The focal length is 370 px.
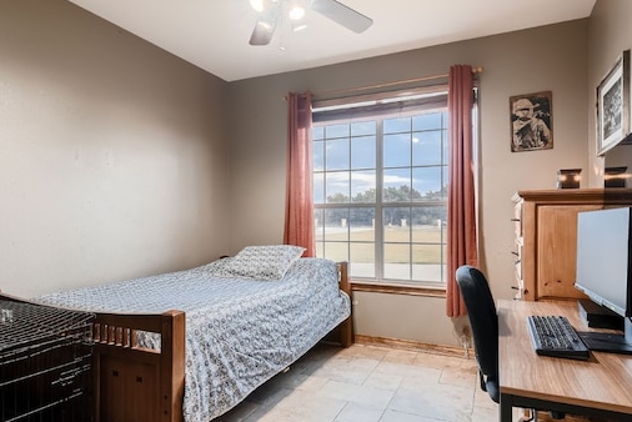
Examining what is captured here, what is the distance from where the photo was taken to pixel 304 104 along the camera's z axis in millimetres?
3631

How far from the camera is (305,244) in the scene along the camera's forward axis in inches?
139

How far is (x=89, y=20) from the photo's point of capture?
2.79m

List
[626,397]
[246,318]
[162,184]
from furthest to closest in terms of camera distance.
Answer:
[162,184] > [246,318] > [626,397]

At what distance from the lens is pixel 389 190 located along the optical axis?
349cm

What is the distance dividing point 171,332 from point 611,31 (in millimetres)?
2928

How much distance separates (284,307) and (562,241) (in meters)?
1.70

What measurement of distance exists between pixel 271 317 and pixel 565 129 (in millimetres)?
2584

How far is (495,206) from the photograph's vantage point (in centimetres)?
296

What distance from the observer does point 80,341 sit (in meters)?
1.65

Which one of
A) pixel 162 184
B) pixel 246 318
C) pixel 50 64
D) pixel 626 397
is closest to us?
pixel 626 397

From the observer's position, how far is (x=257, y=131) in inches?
157

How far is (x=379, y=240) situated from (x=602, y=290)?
2167 mm

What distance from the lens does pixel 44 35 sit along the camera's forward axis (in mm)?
2531

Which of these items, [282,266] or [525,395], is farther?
[282,266]

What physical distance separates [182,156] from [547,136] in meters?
3.15

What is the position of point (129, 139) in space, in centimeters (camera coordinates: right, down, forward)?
(-149, -57, 305)

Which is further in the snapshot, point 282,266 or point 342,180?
point 342,180

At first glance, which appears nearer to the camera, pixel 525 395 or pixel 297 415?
pixel 525 395

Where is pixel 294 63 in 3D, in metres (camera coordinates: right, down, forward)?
(-0.20, -1.42, 3.60)

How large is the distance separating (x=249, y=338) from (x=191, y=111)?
2.48 m

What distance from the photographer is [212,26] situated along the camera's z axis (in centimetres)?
295

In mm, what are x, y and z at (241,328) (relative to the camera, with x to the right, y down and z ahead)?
(-401, 646, 2006)
